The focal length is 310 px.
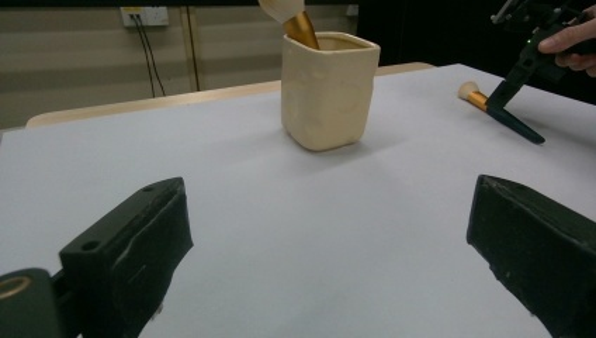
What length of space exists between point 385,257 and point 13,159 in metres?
0.36

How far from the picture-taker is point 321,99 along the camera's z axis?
0.972ft

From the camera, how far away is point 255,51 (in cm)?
156.4

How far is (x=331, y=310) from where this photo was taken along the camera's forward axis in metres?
0.19

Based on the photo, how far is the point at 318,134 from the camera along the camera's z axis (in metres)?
0.32

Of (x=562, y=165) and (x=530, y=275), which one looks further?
(x=562, y=165)

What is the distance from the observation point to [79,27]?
1.12 meters

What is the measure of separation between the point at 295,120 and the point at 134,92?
1266mm

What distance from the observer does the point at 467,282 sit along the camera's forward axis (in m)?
0.21

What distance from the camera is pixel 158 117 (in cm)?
38.9

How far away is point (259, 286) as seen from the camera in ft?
0.65

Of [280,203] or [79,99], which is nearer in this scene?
[280,203]

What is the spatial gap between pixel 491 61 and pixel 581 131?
0.79 metres

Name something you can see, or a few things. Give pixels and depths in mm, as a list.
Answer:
- cup [326,90]: 292 mm

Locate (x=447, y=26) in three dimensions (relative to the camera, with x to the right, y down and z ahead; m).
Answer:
(0.593, -0.569, 1.205)

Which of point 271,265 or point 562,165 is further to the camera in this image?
point 562,165

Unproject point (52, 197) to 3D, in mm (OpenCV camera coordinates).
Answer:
(-208, 24, 256)

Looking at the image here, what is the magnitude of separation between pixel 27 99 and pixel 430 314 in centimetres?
149.5
